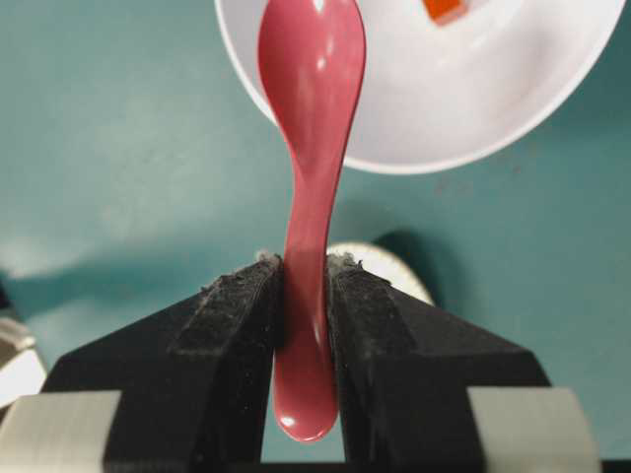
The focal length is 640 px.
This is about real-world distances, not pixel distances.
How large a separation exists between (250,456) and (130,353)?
37mm

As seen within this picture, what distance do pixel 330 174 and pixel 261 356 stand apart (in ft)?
0.169

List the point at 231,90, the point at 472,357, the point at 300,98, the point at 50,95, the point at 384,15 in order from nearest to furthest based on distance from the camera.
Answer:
1. the point at 472,357
2. the point at 300,98
3. the point at 384,15
4. the point at 231,90
5. the point at 50,95

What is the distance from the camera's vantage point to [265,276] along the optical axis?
129 mm

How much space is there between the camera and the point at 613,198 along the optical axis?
281 millimetres

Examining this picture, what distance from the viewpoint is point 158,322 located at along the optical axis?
102 millimetres

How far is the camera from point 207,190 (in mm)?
358

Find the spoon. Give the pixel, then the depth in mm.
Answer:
(314, 148), 156 mm

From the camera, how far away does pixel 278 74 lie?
163mm

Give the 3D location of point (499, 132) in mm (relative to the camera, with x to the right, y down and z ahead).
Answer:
(69, -41, 234)

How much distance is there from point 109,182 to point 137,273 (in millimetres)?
57

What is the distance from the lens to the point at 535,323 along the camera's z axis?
0.305 m

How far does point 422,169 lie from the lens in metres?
0.241

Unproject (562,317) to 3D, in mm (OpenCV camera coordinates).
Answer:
(117, 34, 299)

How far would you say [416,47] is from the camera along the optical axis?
0.287m

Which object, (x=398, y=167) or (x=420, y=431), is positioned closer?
(x=420, y=431)

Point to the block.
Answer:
(446, 9)

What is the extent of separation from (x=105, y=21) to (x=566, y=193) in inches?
10.37

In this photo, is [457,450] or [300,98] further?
[300,98]
